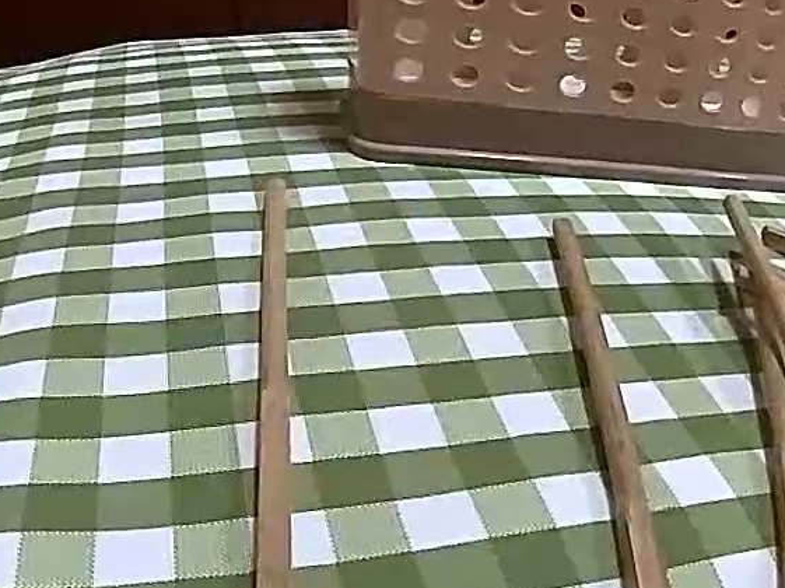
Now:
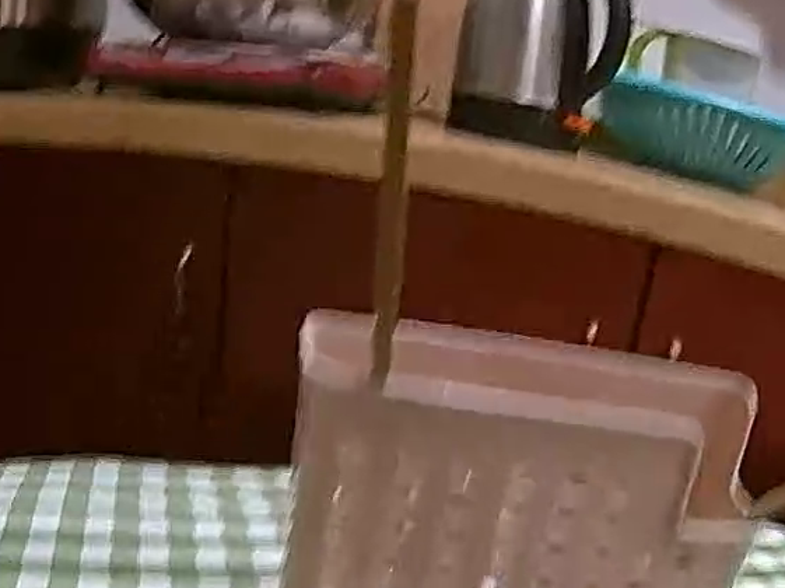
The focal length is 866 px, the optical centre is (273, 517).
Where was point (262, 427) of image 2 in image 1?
hidden
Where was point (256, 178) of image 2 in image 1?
out of view
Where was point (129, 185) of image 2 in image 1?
out of view
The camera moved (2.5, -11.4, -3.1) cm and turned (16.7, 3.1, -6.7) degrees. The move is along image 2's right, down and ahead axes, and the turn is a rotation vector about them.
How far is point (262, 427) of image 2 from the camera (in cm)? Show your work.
Same point in image 1: hidden, so can't triangulate
Depth by eye ~ 81.2 cm
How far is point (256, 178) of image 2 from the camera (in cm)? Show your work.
Same point in image 1: out of view, so can't triangulate
Depth by eye ~ 70.2 cm
